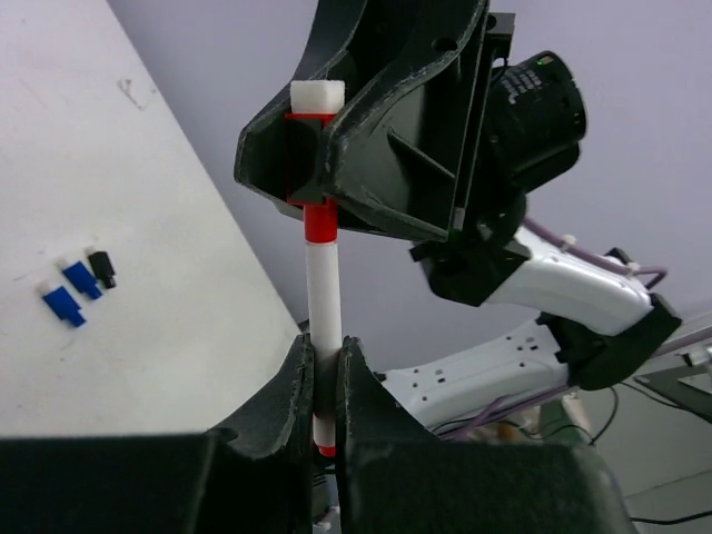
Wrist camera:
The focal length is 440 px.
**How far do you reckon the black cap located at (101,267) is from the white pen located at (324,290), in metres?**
0.340 metres

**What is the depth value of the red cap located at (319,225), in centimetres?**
11.2 centimetres

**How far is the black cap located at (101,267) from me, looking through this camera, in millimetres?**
375 millimetres

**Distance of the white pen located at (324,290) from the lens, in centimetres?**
11.5 centimetres

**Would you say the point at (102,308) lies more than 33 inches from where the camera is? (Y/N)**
N

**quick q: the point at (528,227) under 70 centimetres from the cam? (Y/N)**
Y

